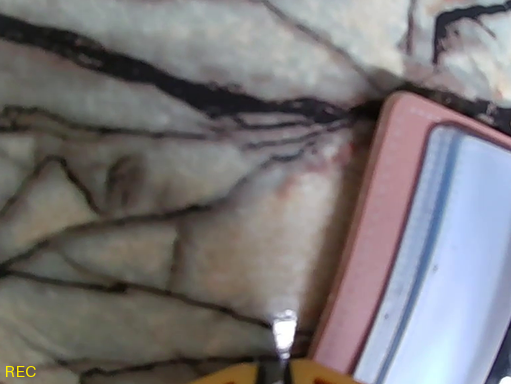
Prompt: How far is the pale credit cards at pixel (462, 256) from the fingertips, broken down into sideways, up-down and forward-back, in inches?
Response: right 2.0, up 0.5 and forward 0.6

